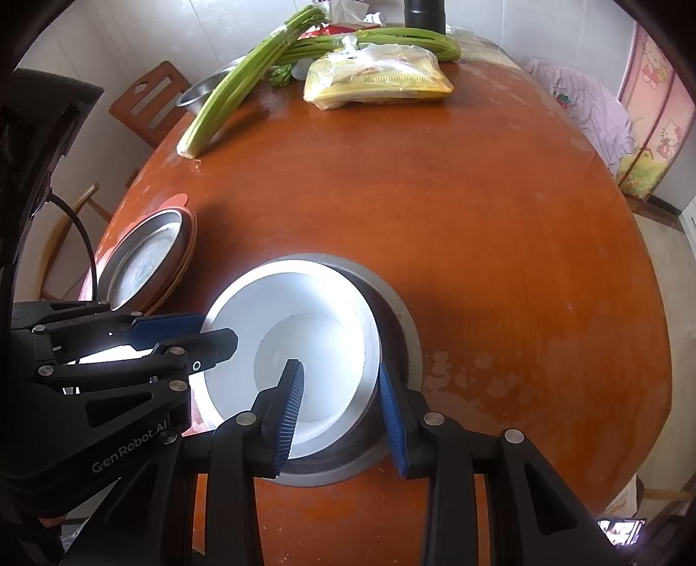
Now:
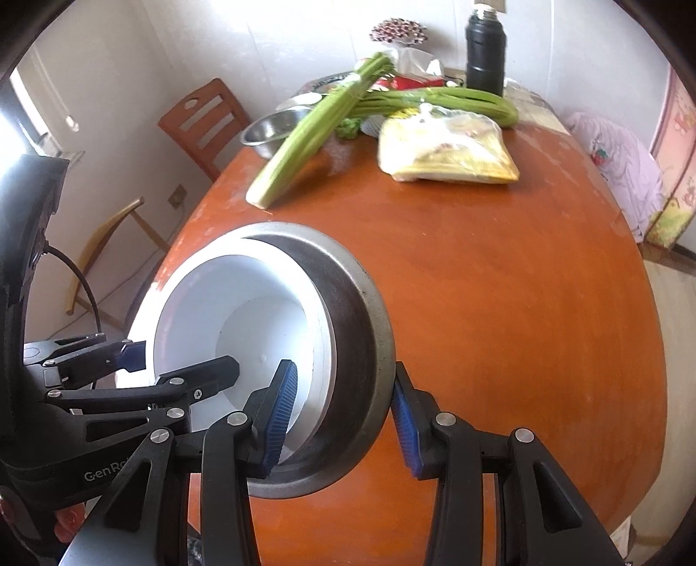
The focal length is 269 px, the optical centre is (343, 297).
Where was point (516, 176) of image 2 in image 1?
[449, 89]
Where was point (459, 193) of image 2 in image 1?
[388, 111]
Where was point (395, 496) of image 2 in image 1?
hidden
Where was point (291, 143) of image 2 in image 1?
[215, 92]
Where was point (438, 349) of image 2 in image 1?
[360, 252]
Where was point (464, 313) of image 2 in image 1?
[390, 212]
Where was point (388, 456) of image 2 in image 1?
hidden
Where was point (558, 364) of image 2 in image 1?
[520, 264]
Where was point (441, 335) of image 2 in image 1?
[363, 237]
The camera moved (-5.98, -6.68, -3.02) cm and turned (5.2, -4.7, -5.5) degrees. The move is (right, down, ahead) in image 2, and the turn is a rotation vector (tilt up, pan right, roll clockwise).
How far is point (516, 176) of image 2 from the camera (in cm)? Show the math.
In image 1: (449, 89)
Lens distortion: too large to triangulate
Depth ≈ 30.7 cm
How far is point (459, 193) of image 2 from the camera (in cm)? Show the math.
In image 1: (388, 111)
Lens distortion: too large to triangulate
Depth ≈ 34.9 cm
